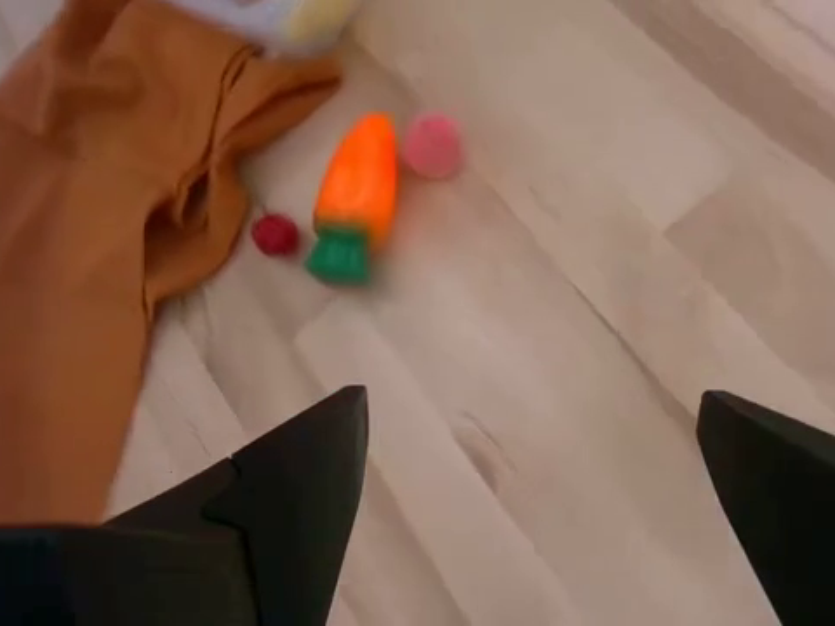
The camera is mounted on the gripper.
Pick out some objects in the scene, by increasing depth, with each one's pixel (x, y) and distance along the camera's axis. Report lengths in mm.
orange toy carrot: [355, 206], 273 mm
pink ball: [430, 146], 282 mm
small red berry: [273, 233], 300 mm

